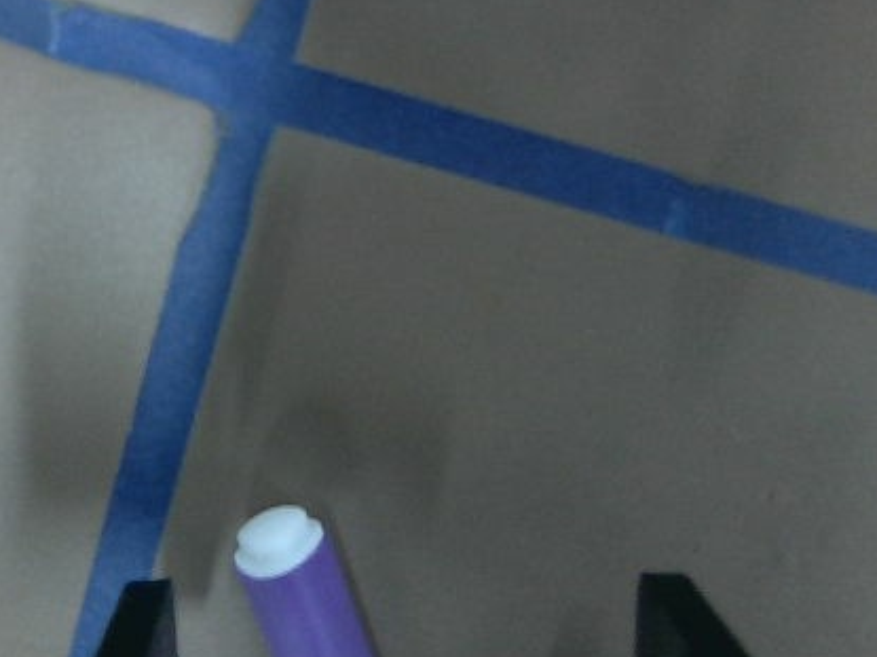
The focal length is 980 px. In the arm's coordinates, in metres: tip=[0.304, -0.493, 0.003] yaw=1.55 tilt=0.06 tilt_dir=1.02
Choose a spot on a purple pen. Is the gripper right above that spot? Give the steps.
Purple pen: at (324, 651)
Going straight down, the gripper lands at: (394, 583)
Gap right in the picture ≈ -0.013 m
Gap up in the picture ≈ -0.007 m
Picture right, in the arm's axes = (cos(yaw), sin(yaw)) = (cos(1.55), sin(1.55)) = (0.021, 1.000)
Picture up, in the arm's axes = (-sin(yaw), cos(yaw)) = (-1.000, 0.021)
Move = gap right × picture right + gap up × picture up = -0.013 × (0.021, 1.000) + (-0.007) × (-1.000, 0.021) = (0.007, -0.013) m
Goal = tip + move = (0.304, -0.493) + (0.007, -0.013) = (0.311, -0.506) m
Distance to move = √(0.007² + (-0.013)²) = 0.015 m
Lined up (within 0.02 m)? 0.015 < 0.02, so yes
